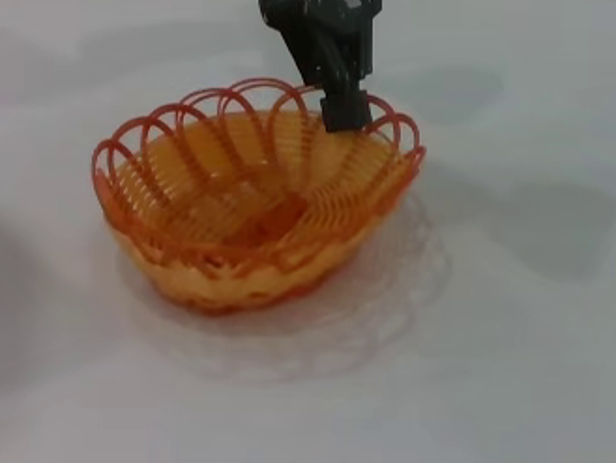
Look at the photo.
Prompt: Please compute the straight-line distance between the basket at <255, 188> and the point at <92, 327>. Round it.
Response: Somewhere around 12 cm.

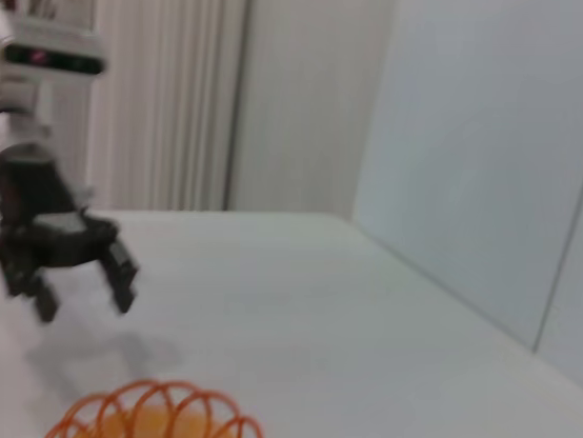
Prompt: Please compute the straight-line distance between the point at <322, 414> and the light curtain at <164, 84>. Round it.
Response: Somewhere around 145 cm.

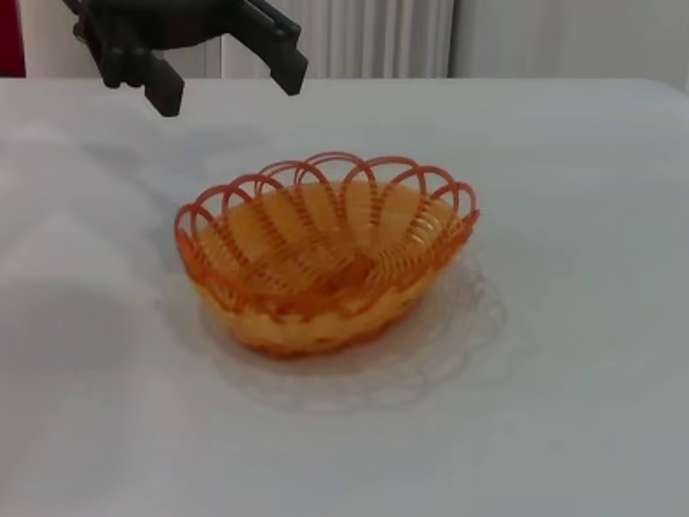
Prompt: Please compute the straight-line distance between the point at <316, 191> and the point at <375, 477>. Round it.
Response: Somewhere around 20 cm.

